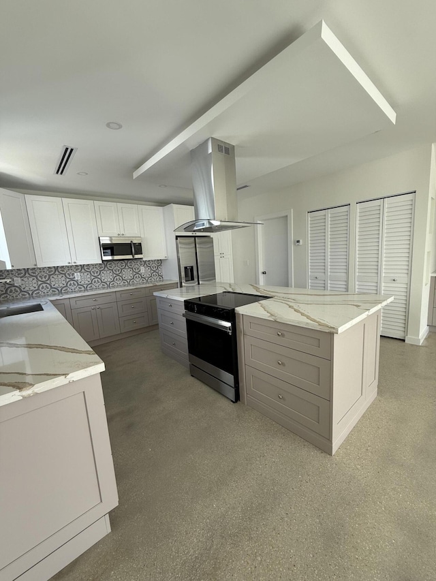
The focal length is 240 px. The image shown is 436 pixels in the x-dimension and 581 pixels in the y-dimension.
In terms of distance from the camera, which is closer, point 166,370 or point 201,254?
point 166,370

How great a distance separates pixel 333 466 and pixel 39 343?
79.0 inches

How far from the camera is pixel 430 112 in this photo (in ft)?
7.04

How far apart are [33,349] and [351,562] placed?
190cm

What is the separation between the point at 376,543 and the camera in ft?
3.62

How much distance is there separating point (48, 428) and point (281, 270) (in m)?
4.48

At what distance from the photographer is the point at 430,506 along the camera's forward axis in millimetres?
1249

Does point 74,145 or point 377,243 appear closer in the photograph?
point 74,145

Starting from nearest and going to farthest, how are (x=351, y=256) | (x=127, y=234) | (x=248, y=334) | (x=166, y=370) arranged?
1. (x=248, y=334)
2. (x=166, y=370)
3. (x=351, y=256)
4. (x=127, y=234)

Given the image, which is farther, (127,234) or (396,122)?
(127,234)

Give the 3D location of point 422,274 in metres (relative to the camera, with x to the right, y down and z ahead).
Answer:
(2.67, -0.21, 3.08)

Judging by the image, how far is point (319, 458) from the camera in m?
1.57

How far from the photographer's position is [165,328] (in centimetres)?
323

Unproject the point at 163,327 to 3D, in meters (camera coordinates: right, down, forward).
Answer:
(-0.75, 0.51, 3.28)

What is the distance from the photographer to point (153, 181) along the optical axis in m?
3.30

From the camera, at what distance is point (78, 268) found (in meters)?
4.19

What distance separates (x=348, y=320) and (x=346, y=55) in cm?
152

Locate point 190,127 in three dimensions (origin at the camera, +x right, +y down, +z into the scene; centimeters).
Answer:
(-23, -138, 199)

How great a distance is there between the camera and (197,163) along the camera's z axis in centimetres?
235

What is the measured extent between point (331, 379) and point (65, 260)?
160 inches

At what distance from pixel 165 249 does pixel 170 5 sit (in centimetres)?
400

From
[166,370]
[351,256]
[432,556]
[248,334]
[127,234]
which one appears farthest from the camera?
[127,234]

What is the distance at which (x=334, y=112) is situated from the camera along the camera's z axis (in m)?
1.80
